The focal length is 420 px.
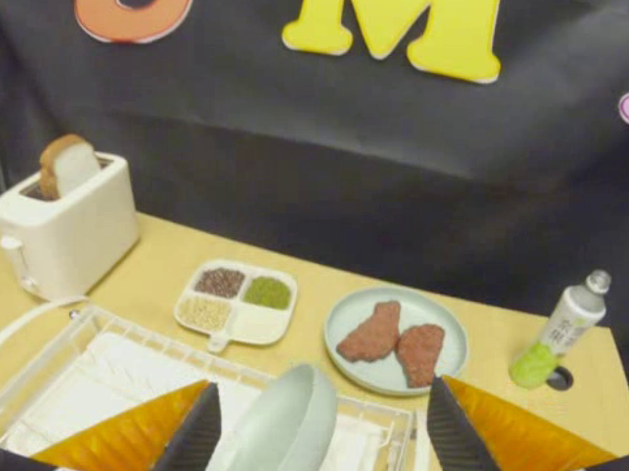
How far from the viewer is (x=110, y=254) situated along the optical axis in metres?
0.61

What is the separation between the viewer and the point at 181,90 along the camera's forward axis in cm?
69.3

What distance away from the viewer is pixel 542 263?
73.2 cm

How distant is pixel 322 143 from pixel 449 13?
0.33m

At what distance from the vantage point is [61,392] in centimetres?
40.3

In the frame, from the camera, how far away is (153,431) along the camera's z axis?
0.11m

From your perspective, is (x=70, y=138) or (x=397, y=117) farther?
(x=397, y=117)

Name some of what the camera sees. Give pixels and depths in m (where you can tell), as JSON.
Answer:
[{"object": "pale green plate", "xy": [267, 457]}, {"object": "white toaster", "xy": [65, 232], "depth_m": 0.484}, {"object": "small bottle", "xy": [560, 329], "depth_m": 0.445}]

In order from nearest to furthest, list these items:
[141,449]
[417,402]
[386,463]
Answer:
[141,449], [386,463], [417,402]

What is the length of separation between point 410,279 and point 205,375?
1.601 ft

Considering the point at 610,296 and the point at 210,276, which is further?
the point at 610,296

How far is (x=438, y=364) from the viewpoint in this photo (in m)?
0.53

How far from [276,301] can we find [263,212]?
0.849 ft

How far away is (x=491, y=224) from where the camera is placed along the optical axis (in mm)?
715

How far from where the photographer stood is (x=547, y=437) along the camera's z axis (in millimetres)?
90

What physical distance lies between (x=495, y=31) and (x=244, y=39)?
40.9cm

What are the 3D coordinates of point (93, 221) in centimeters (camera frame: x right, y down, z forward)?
(-31.8, -2.0, 54.3)

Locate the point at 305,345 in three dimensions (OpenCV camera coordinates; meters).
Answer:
(-0.013, 0.171, 0.554)
